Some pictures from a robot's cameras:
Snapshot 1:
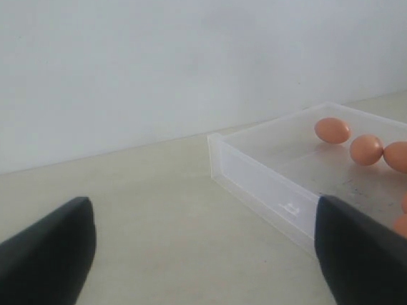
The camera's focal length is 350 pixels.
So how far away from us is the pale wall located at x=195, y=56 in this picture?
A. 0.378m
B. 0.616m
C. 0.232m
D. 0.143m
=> B. 0.616m
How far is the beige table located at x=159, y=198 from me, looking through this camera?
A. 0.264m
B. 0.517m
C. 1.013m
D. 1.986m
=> B. 0.517m
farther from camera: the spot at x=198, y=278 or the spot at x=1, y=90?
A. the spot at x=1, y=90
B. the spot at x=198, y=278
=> A. the spot at x=1, y=90
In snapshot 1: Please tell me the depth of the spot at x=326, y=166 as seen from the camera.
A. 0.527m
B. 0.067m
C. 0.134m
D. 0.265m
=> A. 0.527m
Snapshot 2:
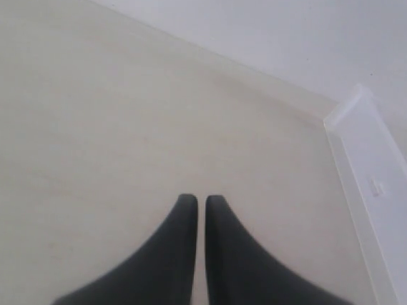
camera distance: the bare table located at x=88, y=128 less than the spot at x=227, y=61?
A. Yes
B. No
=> A. Yes
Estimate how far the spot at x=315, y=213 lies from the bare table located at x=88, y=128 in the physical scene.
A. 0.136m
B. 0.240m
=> B. 0.240m
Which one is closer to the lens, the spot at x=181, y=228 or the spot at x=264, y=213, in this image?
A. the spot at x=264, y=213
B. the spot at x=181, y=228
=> B. the spot at x=181, y=228
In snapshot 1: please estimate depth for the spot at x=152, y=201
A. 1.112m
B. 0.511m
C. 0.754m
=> B. 0.511m
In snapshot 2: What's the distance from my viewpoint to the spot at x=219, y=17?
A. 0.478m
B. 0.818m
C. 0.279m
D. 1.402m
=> A. 0.478m
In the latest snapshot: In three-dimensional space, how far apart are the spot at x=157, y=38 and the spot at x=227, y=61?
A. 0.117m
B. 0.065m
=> A. 0.117m
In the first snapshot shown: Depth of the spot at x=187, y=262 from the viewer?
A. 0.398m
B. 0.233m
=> A. 0.398m
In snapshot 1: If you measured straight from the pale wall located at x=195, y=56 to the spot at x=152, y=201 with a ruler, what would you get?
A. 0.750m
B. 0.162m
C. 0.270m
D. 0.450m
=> C. 0.270m
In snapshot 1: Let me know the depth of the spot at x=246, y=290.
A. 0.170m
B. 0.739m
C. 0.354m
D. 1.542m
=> C. 0.354m
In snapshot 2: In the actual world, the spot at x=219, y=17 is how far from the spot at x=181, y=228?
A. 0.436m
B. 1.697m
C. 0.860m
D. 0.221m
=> A. 0.436m
